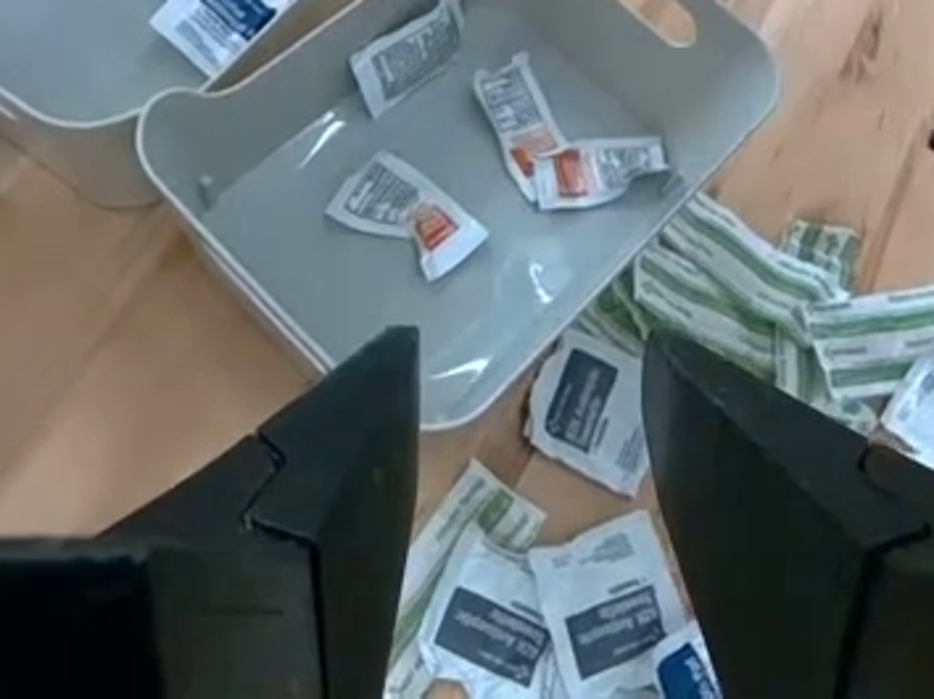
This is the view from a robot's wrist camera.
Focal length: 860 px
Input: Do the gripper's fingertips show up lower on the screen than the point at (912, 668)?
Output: nope
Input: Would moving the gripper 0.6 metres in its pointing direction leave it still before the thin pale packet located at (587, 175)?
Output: nope
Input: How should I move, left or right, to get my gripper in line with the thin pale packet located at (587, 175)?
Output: right
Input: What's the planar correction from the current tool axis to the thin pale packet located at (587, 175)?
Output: right 0.045 metres; down 0.045 metres
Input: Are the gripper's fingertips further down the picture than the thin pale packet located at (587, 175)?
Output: yep
